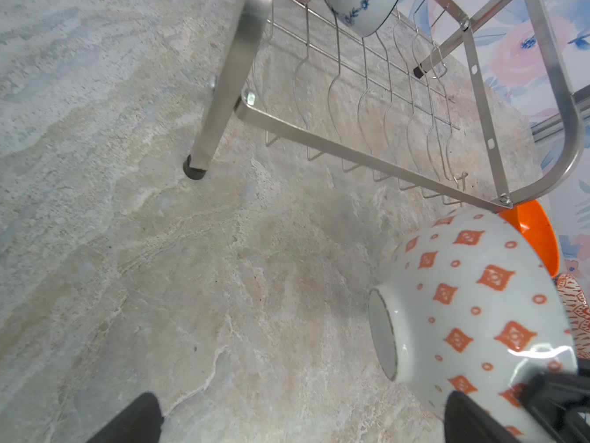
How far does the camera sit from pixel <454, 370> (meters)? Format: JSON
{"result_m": 0.123}

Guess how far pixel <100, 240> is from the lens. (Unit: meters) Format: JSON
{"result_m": 0.180}

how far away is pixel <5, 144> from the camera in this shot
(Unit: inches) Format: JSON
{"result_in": 6.7}

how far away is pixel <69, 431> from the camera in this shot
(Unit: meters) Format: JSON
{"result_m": 0.148}

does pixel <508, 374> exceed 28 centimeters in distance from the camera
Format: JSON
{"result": false}

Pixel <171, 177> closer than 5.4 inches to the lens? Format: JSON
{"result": false}

